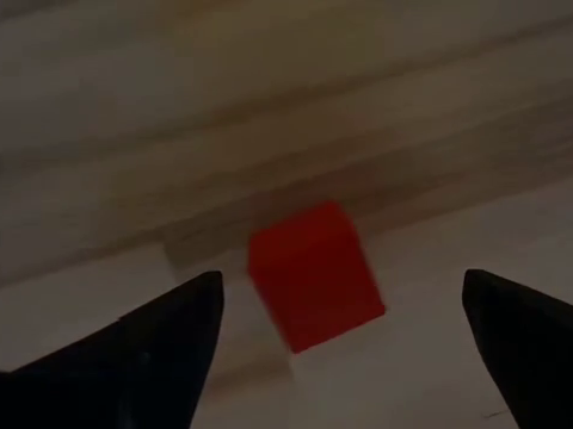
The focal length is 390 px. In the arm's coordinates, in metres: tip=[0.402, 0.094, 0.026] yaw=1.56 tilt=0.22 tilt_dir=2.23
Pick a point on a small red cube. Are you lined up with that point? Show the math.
Small red cube: pixel (314, 274)
Spot straight below the gripper: (346, 285)
Offset right in the picture ≈ -0.010 m
Offset up in the picture ≈ 0.007 m
Picture right, in the arm's axes = (cos(yaw), sin(yaw)) = (cos(1.56), sin(1.56)) = (0.011, 1.000)
Picture up, in the arm's axes = (-sin(yaw), cos(yaw)) = (-1.000, 0.011)
Move = offset right × picture right + offset up × picture up = -0.010 × (0.011, 1.000) + 0.007 × (-1.000, 0.011) = (-0.007, -0.010) m
Goal = tip + move = (0.402, 0.094) + (-0.007, -0.010) = (0.395, 0.084) m
Length of the move = √((-0.007)² + (-0.010)²) = 0.012 m
Lined up (within 0.02 m)? 0.012 < 0.02, so yes
